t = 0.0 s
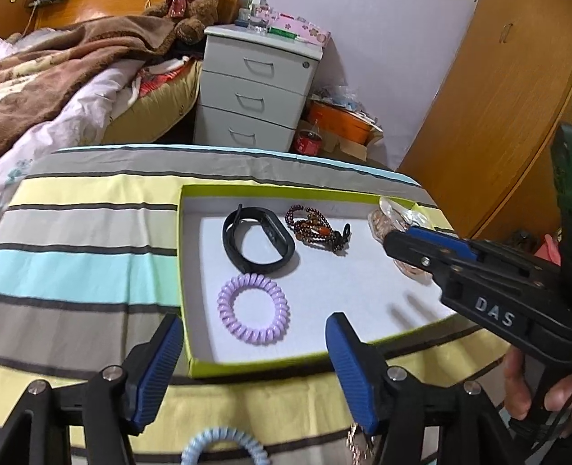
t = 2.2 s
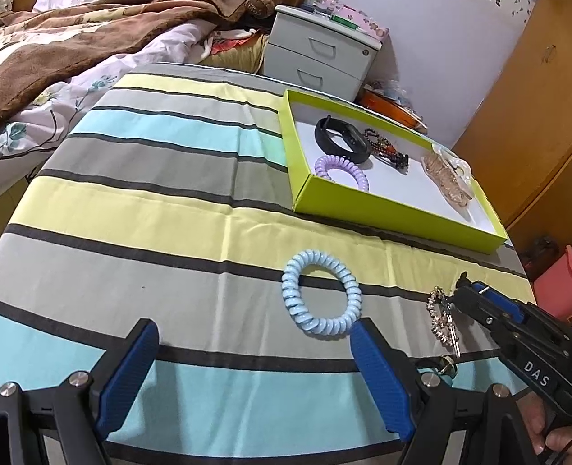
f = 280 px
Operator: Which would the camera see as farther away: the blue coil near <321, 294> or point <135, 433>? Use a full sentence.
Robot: Of the two, the blue coil near <321, 294> and point <135, 433>, the farther is the blue coil near <321, 294>.
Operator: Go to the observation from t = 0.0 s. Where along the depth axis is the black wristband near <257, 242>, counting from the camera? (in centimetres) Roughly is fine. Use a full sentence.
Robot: The distance from the camera to the black wristband near <257, 242> is 24 centimetres.
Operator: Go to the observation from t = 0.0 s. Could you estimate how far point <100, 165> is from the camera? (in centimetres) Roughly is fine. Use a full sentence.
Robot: Seen from the camera, point <100, 165> lies at a depth of 25 centimetres.
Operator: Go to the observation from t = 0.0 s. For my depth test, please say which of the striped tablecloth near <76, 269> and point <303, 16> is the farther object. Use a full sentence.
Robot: Between the striped tablecloth near <76, 269> and point <303, 16>, the object deeper in the scene is point <303, 16>.
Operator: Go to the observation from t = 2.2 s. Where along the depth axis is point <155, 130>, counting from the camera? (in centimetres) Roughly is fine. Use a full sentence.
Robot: Seen from the camera, point <155, 130> lies at a depth of 21 centimetres.
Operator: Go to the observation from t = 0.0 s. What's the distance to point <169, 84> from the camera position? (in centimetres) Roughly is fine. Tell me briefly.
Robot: Looking through the camera, point <169, 84> is about 75 centimetres away.
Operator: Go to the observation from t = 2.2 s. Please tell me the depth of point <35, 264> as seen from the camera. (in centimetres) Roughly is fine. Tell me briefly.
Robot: Point <35, 264> sits 11 centimetres from the camera.
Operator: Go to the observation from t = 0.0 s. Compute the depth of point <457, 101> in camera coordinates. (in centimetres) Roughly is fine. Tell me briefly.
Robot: The picture puts point <457, 101> at a depth of 93 centimetres.
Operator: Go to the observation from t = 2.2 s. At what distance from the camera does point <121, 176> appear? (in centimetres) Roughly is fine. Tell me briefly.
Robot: From the lens, point <121, 176> is about 16 centimetres away.
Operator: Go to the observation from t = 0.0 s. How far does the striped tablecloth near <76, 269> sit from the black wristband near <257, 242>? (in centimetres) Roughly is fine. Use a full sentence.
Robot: The vector from the black wristband near <257, 242> to the striped tablecloth near <76, 269> has a length of 15 centimetres.
